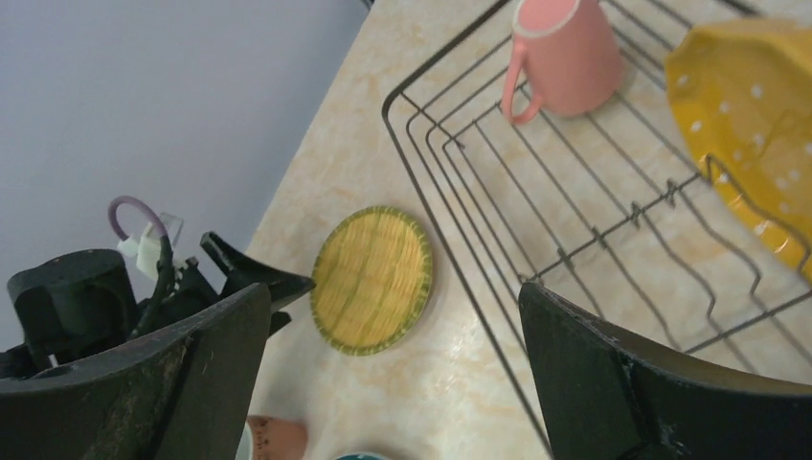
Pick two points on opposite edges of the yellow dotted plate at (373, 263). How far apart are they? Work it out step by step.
Physical size ≈ 17.4 cm
Edge pixels: (371, 207), (371, 354)
Size in pixels = 354 - 207 = 147 px
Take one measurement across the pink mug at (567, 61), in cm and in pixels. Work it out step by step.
Physical size ≈ 10.1 cm
Edge pixels: (510, 61), (621, 61)
Size in pixels = 621 - 510 = 111 px
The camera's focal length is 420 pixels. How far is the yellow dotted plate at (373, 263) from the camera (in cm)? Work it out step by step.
Distance = focal length * physical size / size in pixels = 420 * 17.4 / 147 = 49.7 cm
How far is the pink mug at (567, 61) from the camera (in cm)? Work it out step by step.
Distance = focal length * physical size / size in pixels = 420 * 10.1 / 111 = 38.2 cm
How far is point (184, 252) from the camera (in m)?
0.666
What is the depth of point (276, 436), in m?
0.449
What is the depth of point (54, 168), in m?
0.516
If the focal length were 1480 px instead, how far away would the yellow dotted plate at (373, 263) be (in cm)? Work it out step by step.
Distance = focal length * physical size / size in pixels = 1480 * 17.4 / 147 = 175.2 cm
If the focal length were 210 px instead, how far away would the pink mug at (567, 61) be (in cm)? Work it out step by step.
Distance = focal length * physical size / size in pixels = 210 * 10.1 / 111 = 19.1 cm
